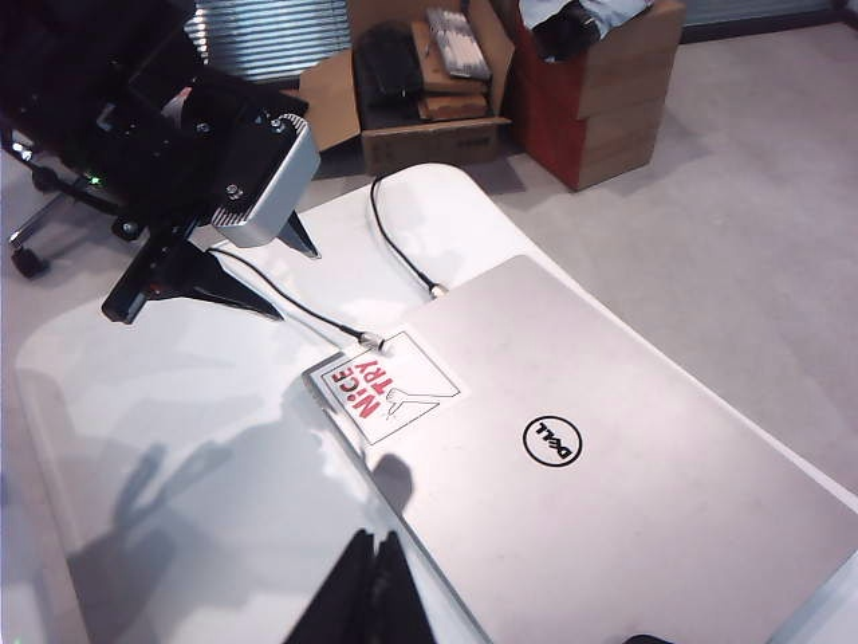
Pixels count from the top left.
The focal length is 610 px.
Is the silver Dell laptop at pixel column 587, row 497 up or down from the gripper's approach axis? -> down
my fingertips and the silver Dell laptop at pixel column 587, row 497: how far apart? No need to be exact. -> around 13 in
